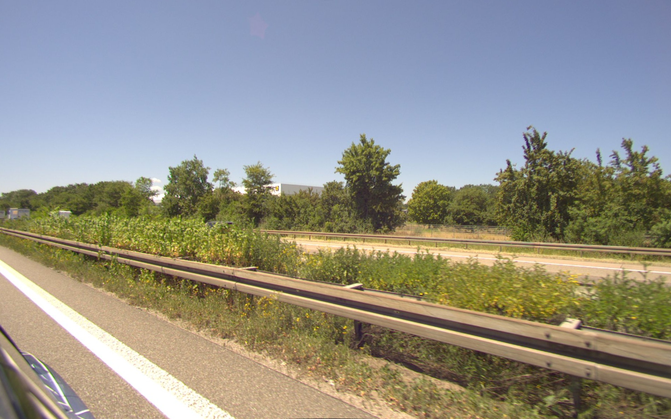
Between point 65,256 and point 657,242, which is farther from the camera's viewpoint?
point 657,242

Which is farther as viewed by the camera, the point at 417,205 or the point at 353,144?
the point at 417,205

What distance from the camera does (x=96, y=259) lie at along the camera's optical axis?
10445mm

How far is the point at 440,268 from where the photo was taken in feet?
42.0

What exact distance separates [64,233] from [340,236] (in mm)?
19619

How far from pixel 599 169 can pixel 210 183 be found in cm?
5193

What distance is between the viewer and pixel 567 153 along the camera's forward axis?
21.7 metres

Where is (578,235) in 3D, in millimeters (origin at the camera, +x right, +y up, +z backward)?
(14573, -1557, -20451)

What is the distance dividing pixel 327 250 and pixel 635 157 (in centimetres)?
2215

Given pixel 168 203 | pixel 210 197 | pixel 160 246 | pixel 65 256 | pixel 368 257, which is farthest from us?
pixel 168 203

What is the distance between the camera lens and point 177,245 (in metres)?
6.70

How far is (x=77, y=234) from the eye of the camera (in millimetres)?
11009

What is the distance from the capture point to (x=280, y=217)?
123 ft

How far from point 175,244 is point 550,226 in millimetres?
22379

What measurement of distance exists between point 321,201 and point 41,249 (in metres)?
65.9

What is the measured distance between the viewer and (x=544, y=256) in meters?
18.6

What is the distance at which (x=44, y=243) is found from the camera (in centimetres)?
1293

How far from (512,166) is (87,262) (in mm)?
23815

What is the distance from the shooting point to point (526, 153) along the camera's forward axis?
23.6 metres

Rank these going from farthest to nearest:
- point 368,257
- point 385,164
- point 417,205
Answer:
point 417,205
point 385,164
point 368,257

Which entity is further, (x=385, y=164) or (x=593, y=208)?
(x=385, y=164)

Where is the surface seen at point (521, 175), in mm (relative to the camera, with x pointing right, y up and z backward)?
(13061, 2154, -23776)

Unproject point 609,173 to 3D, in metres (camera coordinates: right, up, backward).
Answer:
(16.54, 2.01, -20.69)
